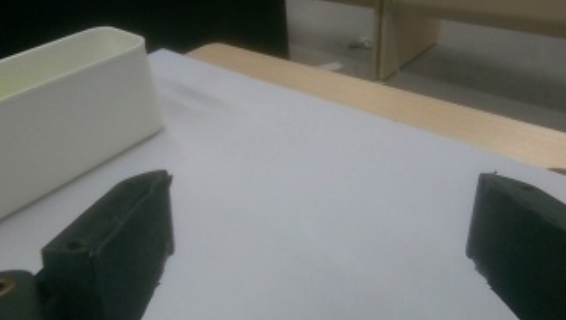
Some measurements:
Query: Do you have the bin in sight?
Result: Yes.
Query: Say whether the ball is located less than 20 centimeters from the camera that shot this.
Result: I can't see the ball here.
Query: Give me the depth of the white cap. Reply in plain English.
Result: I'd need a view that shows the white cap, and this one doesn't.
